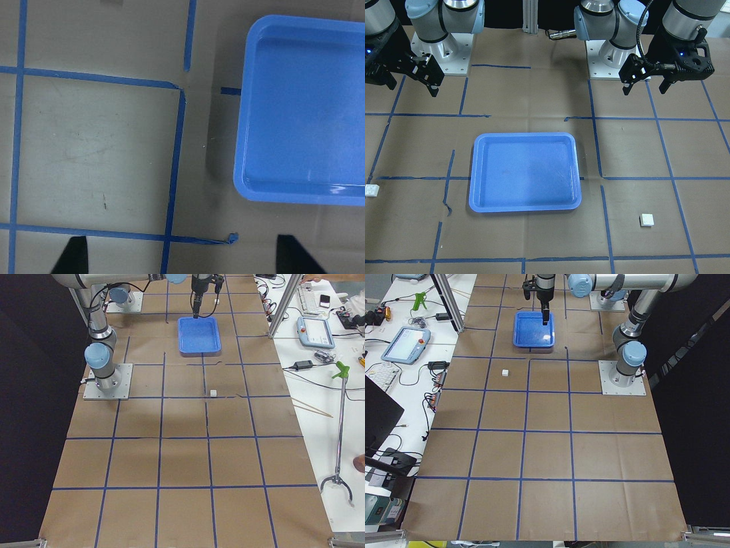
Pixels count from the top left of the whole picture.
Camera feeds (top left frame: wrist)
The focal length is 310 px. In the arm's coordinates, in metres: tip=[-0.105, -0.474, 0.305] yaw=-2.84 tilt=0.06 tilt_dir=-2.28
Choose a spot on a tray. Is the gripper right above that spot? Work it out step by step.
Tray: pixel (308, 109)
Spot straight below the gripper: (159, 149)
Error right in the image ≈ 0.230 m
Error up in the image ≈ 0.055 m
Image right, in the arm's axes = (cos(yaw), sin(yaw)) = (cos(-2.84), sin(-2.84)) = (-0.955, -0.297)
Image up, in the arm's axes = (-sin(yaw), cos(yaw)) = (0.297, -0.955)
Move = error right · image right + error up · image up = 0.230 · (-0.955, -0.297) + 0.055 · (0.297, -0.955) = (-0.203, -0.121) m
New position = tip + move = (-0.105, -0.474) + (-0.203, -0.121) = (-0.308, -0.595) m
Length of the move = √((-0.203)² + (-0.121)²) = 0.236 m
Lined up (within 0.02 m)? 0.236 ≥ 0.02, so no
